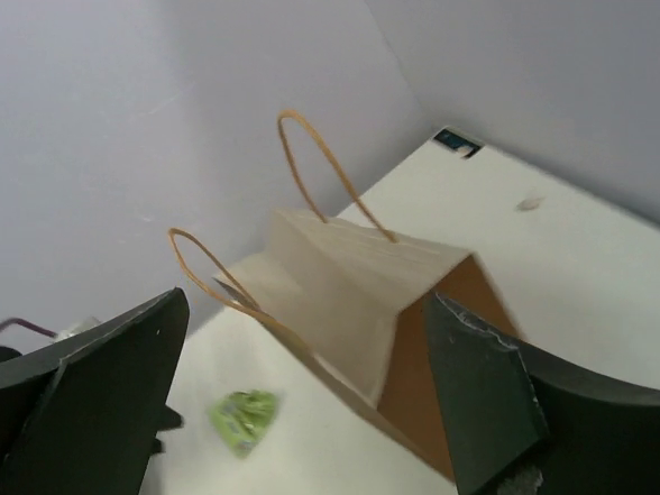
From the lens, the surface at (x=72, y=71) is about 0.592 m away.
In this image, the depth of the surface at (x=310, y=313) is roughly 0.280 m.
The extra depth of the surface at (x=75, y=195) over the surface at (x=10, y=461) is 0.608 m.
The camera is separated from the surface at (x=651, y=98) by 0.382 m.
